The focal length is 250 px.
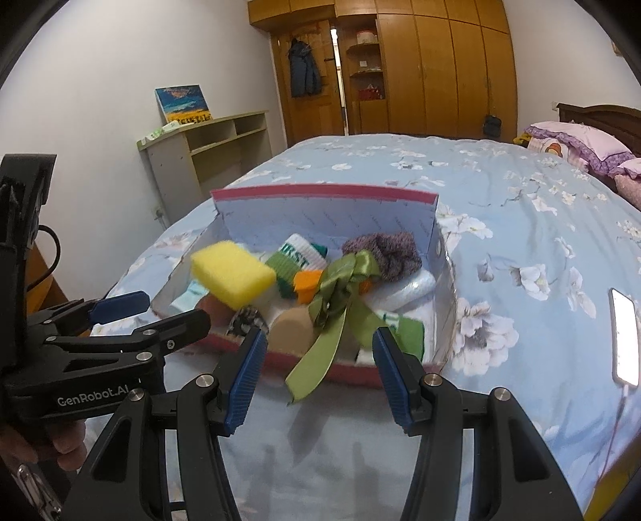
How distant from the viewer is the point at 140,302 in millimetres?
168

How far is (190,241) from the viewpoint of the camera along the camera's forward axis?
0.378 metres

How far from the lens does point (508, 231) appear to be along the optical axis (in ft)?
1.014

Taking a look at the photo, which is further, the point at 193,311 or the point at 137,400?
the point at 193,311

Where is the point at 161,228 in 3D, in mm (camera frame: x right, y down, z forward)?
(-1070, -277, 1388)

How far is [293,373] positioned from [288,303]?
11.1 cm

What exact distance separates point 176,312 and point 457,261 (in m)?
0.314

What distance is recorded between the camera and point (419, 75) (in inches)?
74.38

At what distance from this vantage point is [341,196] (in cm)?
25.3

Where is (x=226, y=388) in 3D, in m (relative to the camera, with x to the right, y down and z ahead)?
(-0.032, 0.040, 0.071)

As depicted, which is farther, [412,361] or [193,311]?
[193,311]

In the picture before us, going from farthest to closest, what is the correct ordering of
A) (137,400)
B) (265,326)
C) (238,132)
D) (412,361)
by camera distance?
(238,132), (265,326), (412,361), (137,400)

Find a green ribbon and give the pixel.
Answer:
(341, 289)

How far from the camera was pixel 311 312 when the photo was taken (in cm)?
18.9

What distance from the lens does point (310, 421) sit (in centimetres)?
16.4

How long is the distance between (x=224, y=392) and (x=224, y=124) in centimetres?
187.2

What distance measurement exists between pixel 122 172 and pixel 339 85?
2677 mm

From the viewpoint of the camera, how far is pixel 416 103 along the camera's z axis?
211.0cm
